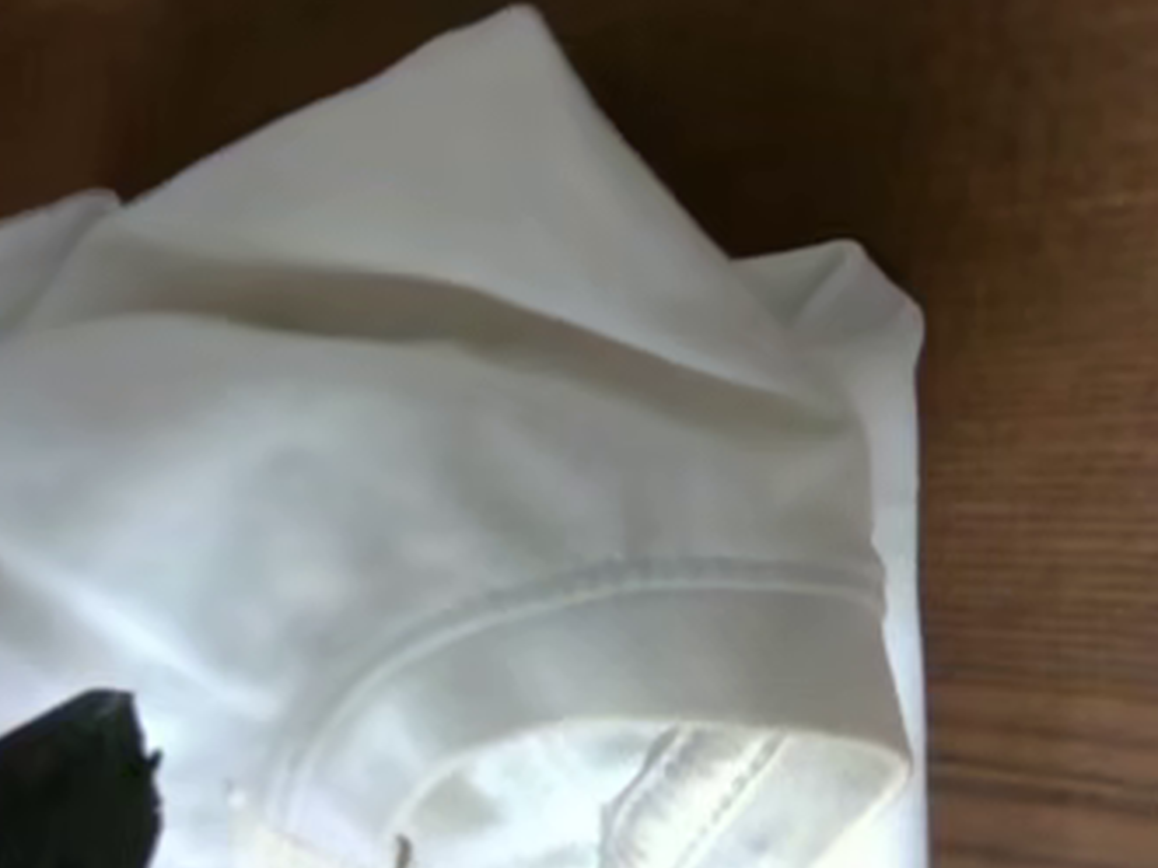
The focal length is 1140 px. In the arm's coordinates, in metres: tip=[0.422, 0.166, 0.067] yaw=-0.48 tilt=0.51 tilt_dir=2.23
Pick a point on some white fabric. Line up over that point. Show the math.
White fabric: pixel (344, 446)
Where the gripper would land: (806, 598)
Gap right in the image ≈ -0.056 m
Gap up in the image ≈ 0.012 m
Image right, in the arm's axes = (cos(yaw), sin(yaw)) = (cos(-0.48), sin(-0.48)) = (0.887, -0.462)
Image up, in the arm's axes = (-sin(yaw), cos(yaw)) = (0.462, 0.887)
Move = gap right × image right + gap up × image up = -0.056 × (0.887, -0.462) + 0.012 × (0.462, 0.887) = (-0.044, 0.037) m
New position = tip + move = (0.422, 0.166) + (-0.044, 0.037) = (0.378, 0.203) m
Distance to move = √((-0.044)² + 0.037²) = 0.057 m
Already lined up (within 0.02 m)? 0.057 ≥ 0.02, so no
